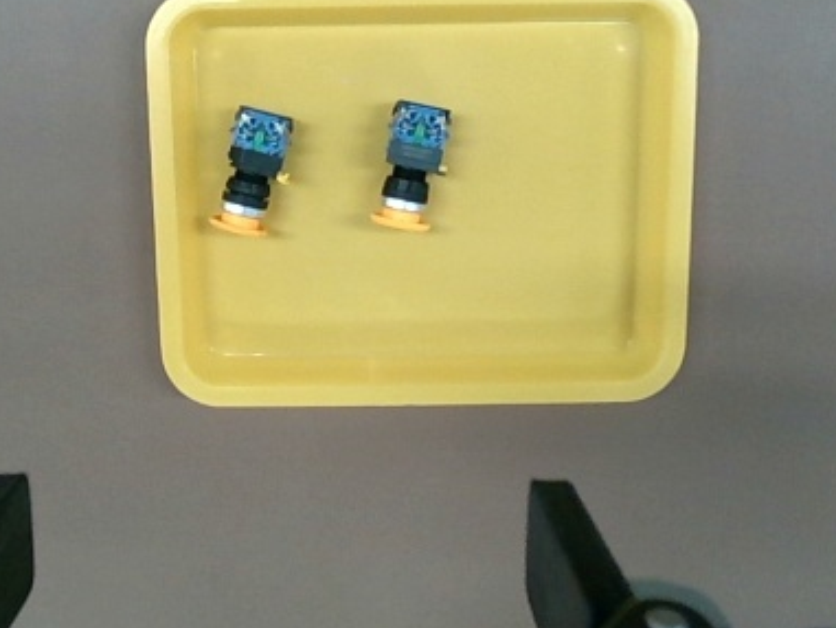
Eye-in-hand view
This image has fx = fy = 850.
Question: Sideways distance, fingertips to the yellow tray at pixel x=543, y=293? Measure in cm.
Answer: Close to 14.5cm to the right.

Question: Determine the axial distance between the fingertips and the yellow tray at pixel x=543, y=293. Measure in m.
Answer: 0.393m or so.

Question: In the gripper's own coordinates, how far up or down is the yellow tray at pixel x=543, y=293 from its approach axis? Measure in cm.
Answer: It's 5.3cm down in the gripper's frame.

